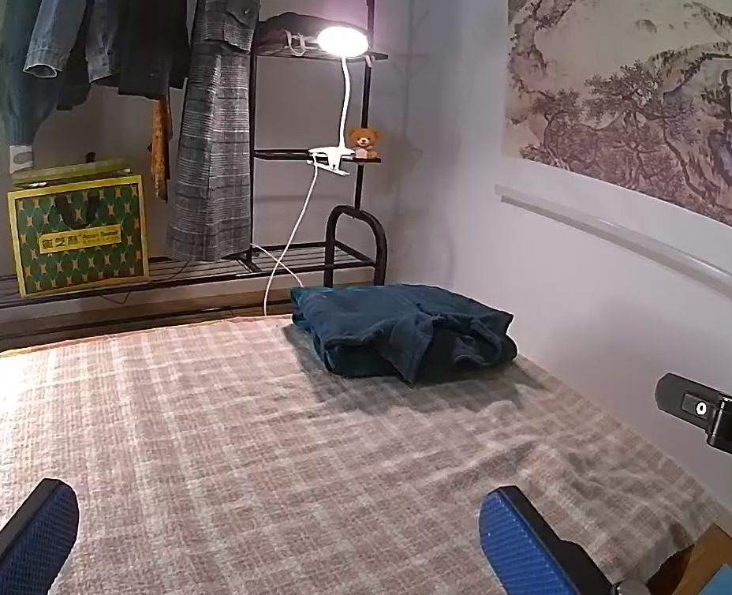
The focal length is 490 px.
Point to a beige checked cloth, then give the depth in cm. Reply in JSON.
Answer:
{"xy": [194, 482], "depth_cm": 42.5}

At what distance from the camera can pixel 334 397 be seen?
608mm

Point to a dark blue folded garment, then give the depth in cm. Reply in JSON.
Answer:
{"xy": [403, 330], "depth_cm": 67.1}

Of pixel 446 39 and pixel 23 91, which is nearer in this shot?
pixel 23 91

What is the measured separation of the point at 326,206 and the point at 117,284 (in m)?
0.927

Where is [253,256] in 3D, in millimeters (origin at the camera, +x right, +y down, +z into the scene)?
(-342, -130, 1464)

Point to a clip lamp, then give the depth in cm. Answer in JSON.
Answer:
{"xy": [344, 44], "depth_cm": 104.1}

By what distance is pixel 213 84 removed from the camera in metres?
0.969

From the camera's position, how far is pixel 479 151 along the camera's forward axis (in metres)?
1.551

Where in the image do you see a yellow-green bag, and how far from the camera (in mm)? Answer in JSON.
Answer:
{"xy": [77, 237], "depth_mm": 1032}

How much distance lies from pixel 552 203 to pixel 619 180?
242mm

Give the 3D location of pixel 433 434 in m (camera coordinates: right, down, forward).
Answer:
(0.083, 0.159, 0.558)

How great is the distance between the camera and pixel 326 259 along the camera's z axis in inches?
69.30

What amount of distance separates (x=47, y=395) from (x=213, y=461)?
0.874ft

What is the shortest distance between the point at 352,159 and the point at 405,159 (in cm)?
62.9

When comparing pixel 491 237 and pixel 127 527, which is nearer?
pixel 127 527

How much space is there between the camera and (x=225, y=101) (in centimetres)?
104.8

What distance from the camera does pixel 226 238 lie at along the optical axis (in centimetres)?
117.8

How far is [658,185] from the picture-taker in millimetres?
1002

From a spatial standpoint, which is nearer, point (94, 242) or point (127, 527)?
point (127, 527)

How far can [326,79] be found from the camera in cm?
161.0
